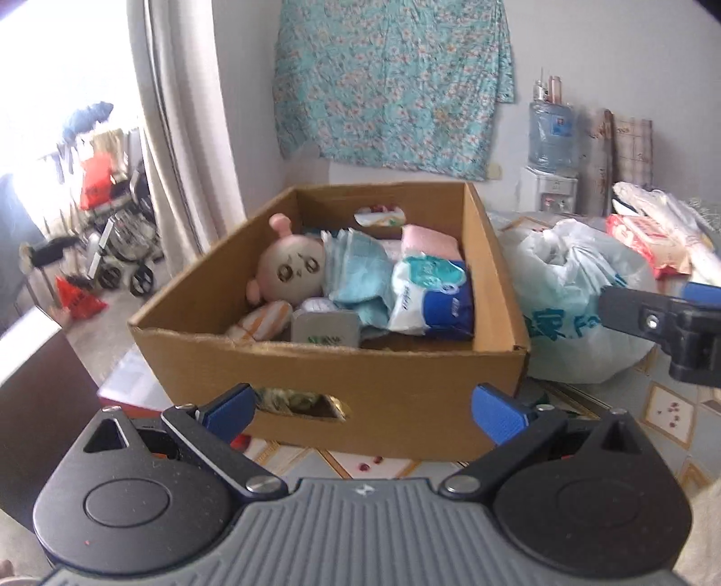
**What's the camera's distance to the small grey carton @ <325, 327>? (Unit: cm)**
Close to 26.5 cm.

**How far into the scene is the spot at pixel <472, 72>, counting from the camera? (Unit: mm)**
That's 1420 mm.

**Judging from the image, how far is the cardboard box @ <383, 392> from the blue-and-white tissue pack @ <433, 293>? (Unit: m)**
Around 0.164 m, point to point.

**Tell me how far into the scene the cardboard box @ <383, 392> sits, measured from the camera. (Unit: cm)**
It's roughly 18.0 cm from the lens.

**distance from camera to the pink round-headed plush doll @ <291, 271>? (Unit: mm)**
340 mm from the camera.

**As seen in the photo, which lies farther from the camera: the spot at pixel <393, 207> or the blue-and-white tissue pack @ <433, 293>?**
The spot at pixel <393, 207> is further away.

